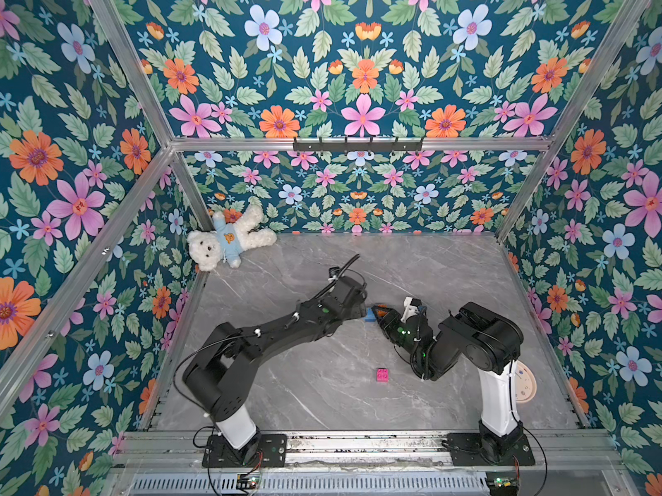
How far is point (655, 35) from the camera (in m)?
0.67
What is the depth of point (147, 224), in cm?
88.6
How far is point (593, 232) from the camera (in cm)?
82.6
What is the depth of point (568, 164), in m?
0.91
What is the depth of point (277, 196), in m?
1.12
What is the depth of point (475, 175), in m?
1.06
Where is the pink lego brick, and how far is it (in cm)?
(383, 374), 85.8 cm
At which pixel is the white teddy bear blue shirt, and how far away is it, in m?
(225, 242), 1.099 m
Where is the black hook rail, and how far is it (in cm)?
(370, 146), 93.1 cm
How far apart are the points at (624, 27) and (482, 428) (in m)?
0.99
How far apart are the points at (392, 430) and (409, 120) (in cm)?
87.6
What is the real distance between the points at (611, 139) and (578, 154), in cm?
10.1
